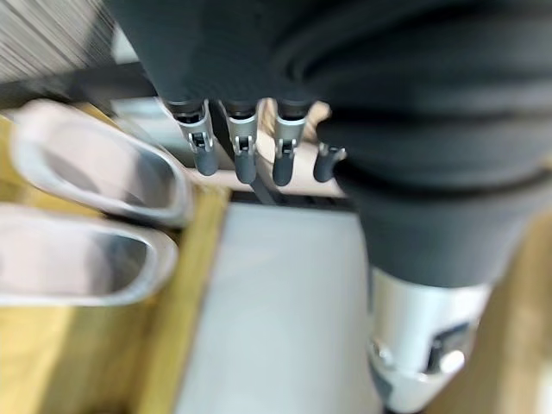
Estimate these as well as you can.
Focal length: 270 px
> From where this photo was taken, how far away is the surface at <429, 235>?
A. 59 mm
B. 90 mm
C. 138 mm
A
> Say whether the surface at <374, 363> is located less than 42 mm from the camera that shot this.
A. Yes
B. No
B
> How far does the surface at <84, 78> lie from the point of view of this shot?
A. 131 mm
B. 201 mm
B
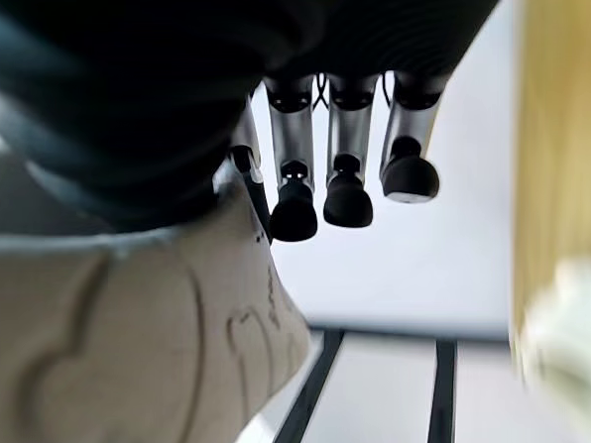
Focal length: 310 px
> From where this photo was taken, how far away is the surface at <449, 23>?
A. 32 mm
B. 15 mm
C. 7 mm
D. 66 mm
D
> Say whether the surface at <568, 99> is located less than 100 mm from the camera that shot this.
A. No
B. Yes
A
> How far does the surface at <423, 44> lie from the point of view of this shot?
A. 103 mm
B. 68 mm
B
